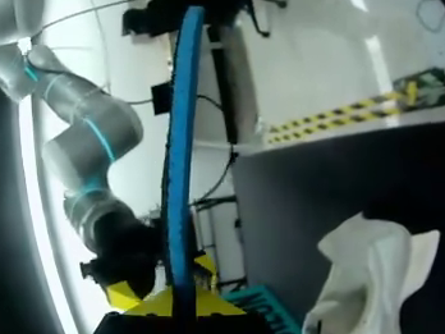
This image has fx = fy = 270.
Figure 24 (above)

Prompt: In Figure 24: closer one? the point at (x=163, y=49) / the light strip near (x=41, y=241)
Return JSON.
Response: {"answer": "light strip near (x=41, y=241)"}

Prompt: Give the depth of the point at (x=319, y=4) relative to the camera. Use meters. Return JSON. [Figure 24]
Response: {"answer_m": 1.32}

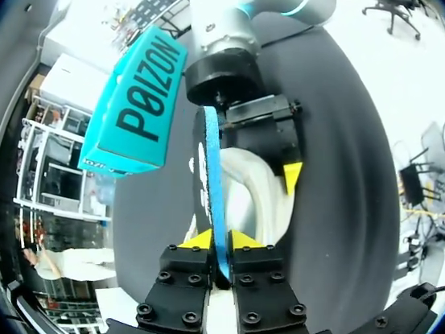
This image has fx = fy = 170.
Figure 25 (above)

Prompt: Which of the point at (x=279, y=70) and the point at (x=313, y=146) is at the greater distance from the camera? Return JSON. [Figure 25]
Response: {"answer": "point at (x=279, y=70)"}

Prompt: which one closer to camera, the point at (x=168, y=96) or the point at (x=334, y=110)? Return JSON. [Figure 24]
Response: {"answer": "point at (x=334, y=110)"}

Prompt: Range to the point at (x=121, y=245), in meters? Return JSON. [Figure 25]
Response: {"answer_m": 0.42}

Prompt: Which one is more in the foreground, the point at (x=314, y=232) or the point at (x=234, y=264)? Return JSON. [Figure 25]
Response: {"answer": "point at (x=234, y=264)"}

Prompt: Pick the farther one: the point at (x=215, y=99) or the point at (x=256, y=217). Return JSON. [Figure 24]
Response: {"answer": "point at (x=215, y=99)"}

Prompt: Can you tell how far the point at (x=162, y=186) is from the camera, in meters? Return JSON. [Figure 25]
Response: {"answer_m": 0.35}

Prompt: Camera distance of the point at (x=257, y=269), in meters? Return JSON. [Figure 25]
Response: {"answer_m": 0.07}

